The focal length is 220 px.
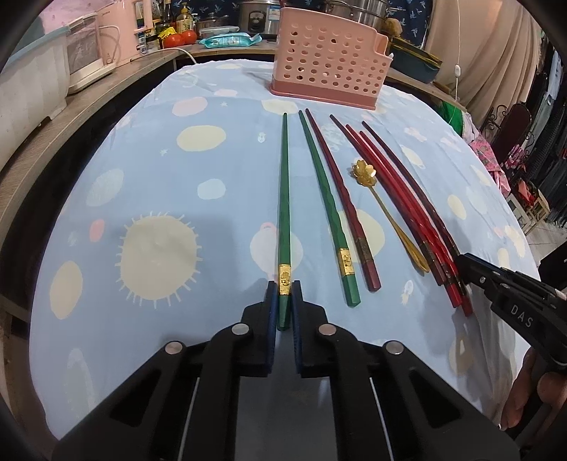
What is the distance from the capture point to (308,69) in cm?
25.6

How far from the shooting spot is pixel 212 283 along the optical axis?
0.125m

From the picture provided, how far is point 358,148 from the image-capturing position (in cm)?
22.3

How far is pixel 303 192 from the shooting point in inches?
6.90

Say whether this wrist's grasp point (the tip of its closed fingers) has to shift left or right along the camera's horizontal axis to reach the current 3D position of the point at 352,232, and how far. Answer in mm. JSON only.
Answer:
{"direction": "right", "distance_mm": 52}

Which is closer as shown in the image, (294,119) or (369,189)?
(369,189)

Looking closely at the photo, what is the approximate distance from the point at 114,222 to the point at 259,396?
0.531 ft

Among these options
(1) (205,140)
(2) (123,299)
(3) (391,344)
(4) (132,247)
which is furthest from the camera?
(1) (205,140)

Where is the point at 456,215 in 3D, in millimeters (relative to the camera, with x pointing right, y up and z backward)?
(196, 17, -190)

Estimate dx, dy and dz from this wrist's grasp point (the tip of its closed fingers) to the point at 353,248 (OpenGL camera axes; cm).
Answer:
(5.0, 2.1, -2.0)

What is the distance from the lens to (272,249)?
14.3 cm

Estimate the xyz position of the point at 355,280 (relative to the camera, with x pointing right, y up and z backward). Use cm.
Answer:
(4.7, -3.3, -13.5)

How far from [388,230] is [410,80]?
74.8cm

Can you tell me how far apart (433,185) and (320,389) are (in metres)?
0.241

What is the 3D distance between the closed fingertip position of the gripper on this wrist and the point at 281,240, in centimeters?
3.2

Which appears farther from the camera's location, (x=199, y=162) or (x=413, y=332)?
(x=199, y=162)

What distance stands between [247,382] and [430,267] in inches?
6.29

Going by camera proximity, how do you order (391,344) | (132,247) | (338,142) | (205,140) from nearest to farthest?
(391,344), (132,247), (205,140), (338,142)

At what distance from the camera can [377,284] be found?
134 millimetres

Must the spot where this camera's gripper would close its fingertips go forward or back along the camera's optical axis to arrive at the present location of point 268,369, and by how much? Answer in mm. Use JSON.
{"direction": "back", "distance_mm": 70}

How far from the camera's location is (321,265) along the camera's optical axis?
0.464ft

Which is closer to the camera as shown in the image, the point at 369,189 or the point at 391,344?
the point at 391,344

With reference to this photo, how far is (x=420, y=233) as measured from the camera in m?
0.163

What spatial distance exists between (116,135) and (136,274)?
21.3cm

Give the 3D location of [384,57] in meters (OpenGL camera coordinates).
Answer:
(0.159, 0.273, -0.236)

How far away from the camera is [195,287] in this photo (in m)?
0.122

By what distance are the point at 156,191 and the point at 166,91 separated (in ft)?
0.838
